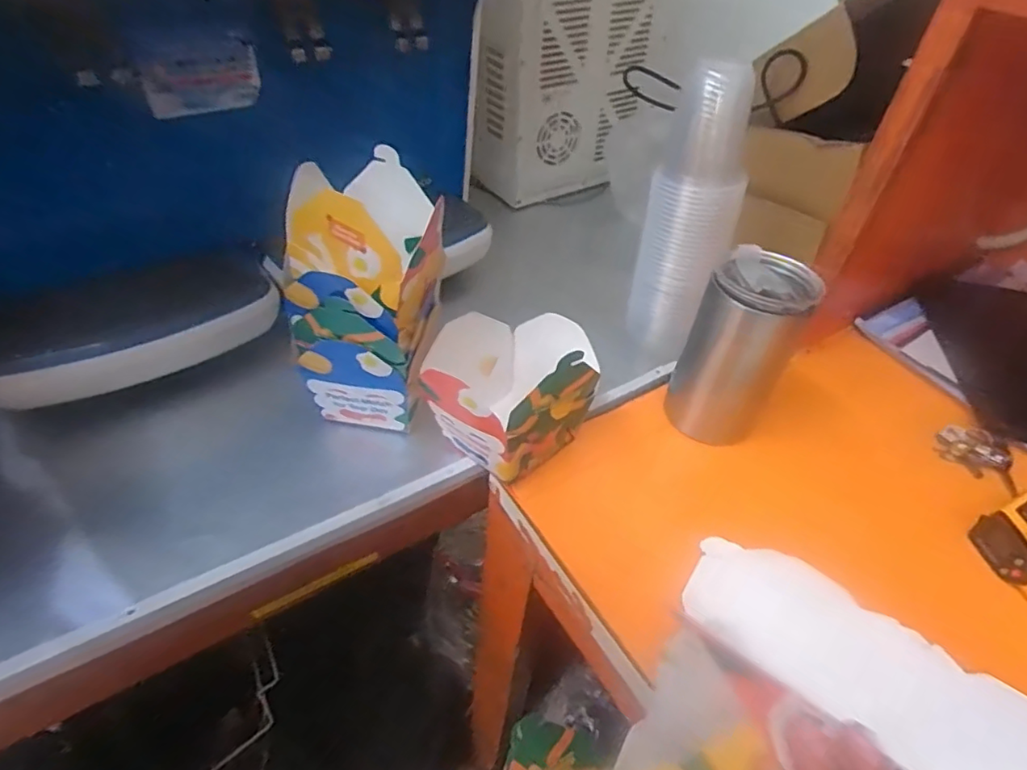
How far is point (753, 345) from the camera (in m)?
0.479
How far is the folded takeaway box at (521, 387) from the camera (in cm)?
49.4
